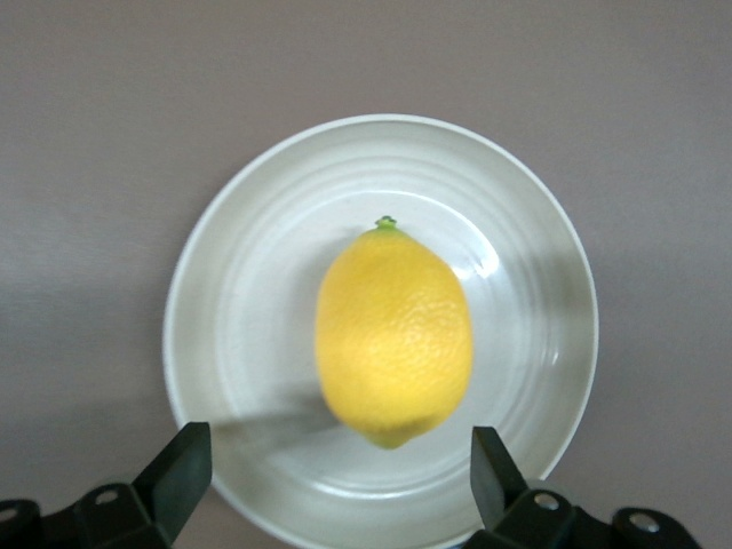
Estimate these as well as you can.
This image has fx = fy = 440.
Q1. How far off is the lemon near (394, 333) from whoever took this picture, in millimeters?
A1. 148

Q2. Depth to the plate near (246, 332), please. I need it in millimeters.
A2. 194

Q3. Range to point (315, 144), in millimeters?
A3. 189

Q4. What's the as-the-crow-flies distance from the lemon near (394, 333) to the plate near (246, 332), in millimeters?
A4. 78

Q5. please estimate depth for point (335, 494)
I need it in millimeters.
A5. 198

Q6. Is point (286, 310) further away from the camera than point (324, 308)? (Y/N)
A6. Y

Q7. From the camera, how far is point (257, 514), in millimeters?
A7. 181

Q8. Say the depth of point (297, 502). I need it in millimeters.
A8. 191

